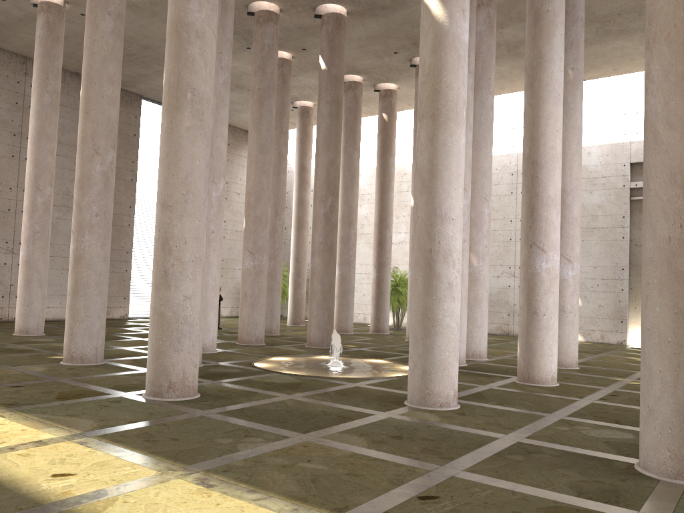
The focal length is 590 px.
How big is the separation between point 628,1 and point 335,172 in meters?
9.88

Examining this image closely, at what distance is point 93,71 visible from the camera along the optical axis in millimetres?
12554

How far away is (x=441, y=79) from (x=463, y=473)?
609 centimetres

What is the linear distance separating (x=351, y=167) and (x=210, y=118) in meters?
14.7

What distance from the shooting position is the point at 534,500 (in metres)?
5.25

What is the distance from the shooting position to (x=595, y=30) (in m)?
19.2

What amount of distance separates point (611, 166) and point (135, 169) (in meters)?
21.0

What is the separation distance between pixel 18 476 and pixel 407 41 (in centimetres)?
1879

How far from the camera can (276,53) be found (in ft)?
60.6

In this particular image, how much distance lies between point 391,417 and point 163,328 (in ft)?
12.1

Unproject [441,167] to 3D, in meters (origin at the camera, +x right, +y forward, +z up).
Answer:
(1.56, 9.34, 1.41)

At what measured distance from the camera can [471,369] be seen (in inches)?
562

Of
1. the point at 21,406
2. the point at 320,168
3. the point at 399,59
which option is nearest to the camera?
the point at 21,406

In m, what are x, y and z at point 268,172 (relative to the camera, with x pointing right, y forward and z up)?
(-2.26, 18.15, 2.57)

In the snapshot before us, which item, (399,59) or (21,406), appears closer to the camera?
(21,406)

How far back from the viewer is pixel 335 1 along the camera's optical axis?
707 inches

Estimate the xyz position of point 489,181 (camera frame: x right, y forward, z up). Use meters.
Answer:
(4.13, 16.60, 2.11)

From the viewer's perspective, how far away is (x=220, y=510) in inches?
186

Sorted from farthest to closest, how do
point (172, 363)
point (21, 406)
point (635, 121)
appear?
point (635, 121)
point (172, 363)
point (21, 406)

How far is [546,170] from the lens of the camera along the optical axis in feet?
40.3

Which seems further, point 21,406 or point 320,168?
point 320,168

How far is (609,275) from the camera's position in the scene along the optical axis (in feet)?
79.1

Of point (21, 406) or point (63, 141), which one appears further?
point (63, 141)
